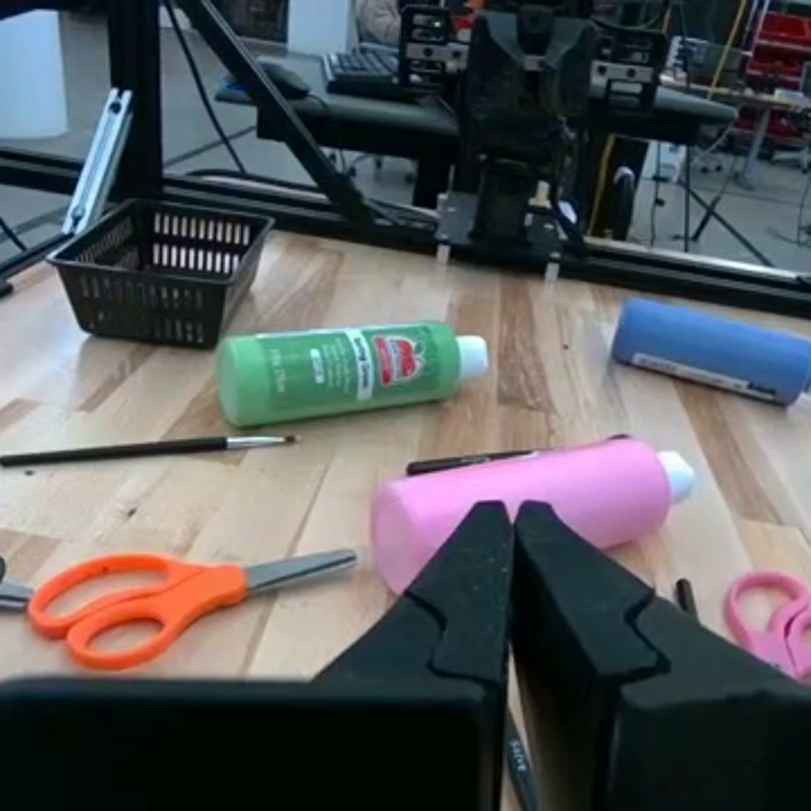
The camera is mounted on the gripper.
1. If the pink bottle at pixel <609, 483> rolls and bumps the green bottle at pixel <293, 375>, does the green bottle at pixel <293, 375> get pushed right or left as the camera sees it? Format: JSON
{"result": "left"}
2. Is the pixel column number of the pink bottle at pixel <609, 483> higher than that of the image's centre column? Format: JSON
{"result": "yes"}
